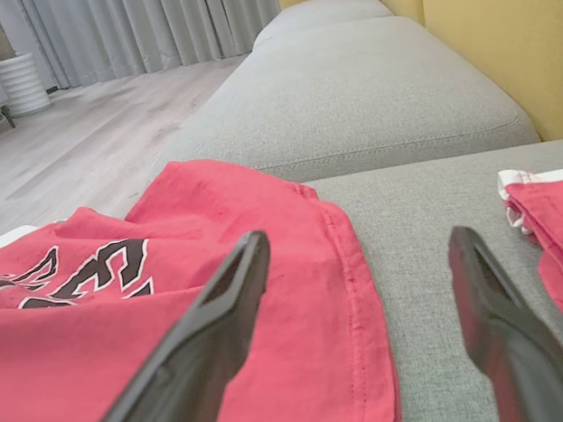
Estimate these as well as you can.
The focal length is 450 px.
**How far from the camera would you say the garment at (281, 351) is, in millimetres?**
214 mm

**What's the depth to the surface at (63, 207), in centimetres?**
156.2 cm

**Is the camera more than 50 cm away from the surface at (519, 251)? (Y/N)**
N

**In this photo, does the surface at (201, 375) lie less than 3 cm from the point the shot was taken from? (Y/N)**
N

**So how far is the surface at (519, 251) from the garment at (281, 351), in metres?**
0.151 m

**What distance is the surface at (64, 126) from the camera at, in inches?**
103.0 in

